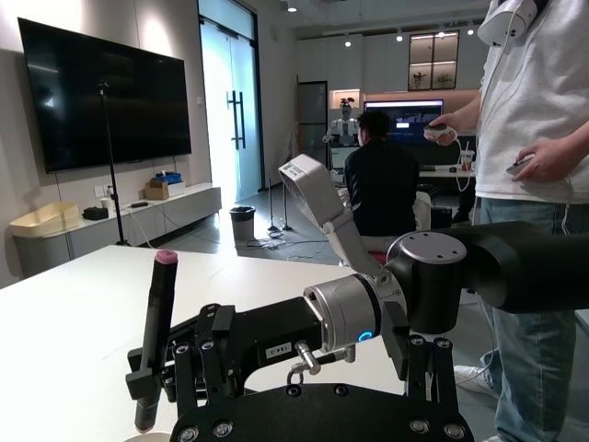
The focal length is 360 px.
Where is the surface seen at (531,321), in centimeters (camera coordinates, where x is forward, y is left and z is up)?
(90.5, -59.8, -24.4)

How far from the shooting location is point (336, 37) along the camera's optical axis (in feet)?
18.82

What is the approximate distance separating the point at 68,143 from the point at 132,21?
1.34 metres

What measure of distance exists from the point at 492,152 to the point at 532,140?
9.2 centimetres

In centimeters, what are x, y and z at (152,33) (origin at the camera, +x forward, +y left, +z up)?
(344.0, 136.4, 183.7)

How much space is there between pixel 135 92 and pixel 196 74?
3.636ft

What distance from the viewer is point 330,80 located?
19.346 feet

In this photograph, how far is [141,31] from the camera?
3309mm

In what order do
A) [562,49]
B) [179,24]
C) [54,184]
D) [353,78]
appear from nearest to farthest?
[562,49], [54,184], [179,24], [353,78]

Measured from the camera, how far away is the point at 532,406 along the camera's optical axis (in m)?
0.96

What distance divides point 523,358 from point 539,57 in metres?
0.74

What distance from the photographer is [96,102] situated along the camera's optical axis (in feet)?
9.32

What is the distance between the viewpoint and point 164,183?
3.55 m

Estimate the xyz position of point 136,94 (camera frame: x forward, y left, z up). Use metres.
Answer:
(3.206, 1.408, 1.166)

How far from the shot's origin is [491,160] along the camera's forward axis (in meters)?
0.89

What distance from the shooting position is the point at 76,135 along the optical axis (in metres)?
2.73

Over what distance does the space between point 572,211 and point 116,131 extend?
125.82 inches

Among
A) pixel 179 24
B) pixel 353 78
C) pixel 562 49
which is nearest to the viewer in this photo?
pixel 562 49

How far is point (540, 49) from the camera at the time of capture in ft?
2.56

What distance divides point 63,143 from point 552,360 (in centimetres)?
308.6

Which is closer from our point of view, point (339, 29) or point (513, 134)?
point (513, 134)

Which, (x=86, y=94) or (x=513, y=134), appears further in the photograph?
(x=86, y=94)

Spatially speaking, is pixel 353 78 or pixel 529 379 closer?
pixel 529 379
